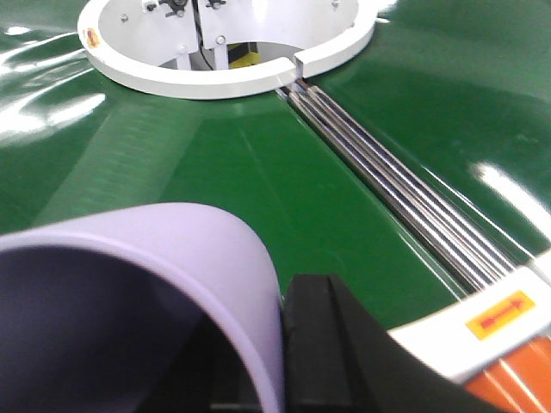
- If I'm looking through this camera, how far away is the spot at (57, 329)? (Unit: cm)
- That's 11.8 cm.
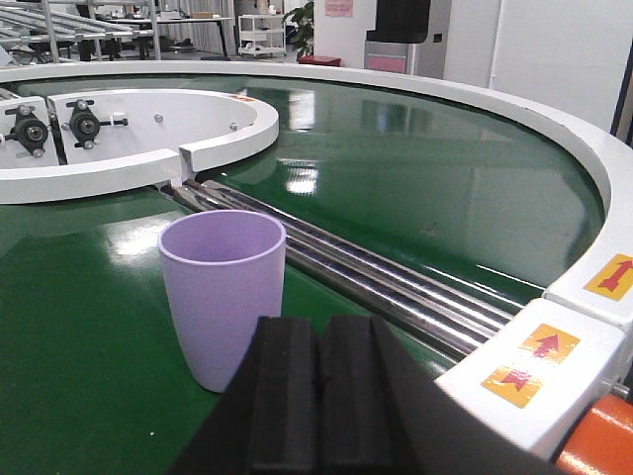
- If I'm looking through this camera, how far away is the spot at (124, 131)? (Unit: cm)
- That's 110.7 cm.
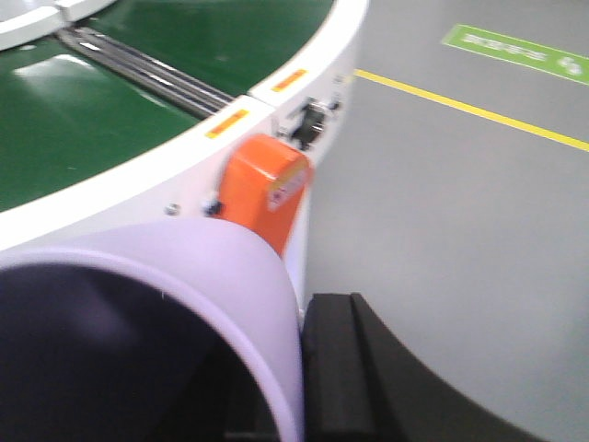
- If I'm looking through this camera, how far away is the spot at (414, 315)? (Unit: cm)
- That's 140.6 cm.
